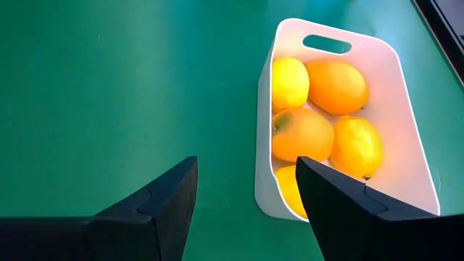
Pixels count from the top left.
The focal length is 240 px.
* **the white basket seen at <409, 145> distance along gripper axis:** 12 cm.
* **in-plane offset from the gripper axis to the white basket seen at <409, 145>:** 17 cm right, 4 cm down.
